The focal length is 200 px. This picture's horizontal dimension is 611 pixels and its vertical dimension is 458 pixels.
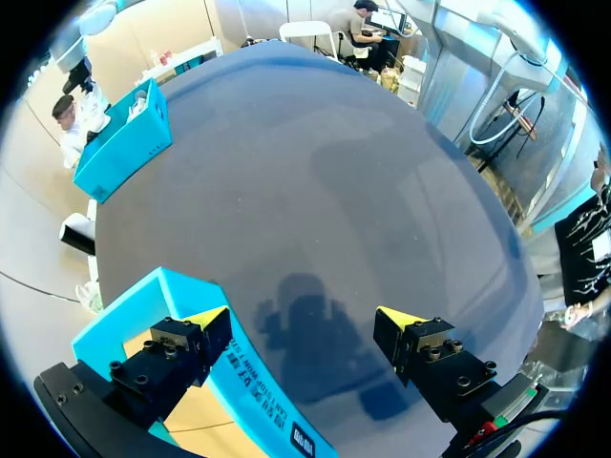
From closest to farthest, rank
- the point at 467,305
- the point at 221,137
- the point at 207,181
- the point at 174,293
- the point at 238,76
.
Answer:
the point at 174,293
the point at 467,305
the point at 207,181
the point at 221,137
the point at 238,76

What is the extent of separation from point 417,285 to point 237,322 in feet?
0.947

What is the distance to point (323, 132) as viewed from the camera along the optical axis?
0.400 metres

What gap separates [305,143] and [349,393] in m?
0.462

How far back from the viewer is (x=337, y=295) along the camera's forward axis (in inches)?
11.27

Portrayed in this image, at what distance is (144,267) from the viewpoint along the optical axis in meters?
0.305

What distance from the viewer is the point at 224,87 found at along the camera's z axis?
0.507m

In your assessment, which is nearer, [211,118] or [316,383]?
[316,383]

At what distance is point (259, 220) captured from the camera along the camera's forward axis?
1.083ft

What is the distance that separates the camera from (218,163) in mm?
379

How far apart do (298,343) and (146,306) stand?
21.5 cm

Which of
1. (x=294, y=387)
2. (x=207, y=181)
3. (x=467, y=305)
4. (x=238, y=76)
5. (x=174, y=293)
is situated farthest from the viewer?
(x=238, y=76)

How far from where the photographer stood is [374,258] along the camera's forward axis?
304 mm

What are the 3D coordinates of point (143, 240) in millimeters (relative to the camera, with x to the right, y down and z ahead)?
(-334, 15, 324)

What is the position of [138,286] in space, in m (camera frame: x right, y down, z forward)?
(-0.174, 0.056, 0.155)

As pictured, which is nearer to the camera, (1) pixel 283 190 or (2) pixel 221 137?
(1) pixel 283 190

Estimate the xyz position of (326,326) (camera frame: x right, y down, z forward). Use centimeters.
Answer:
(3.2, 13.5, 27.0)

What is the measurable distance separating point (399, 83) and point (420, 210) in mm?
2025

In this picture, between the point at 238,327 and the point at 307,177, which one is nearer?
the point at 238,327

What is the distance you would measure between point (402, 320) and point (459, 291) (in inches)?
12.18

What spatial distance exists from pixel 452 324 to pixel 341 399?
0.738 feet

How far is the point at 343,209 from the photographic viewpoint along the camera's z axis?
334 millimetres

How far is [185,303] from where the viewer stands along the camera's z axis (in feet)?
0.554
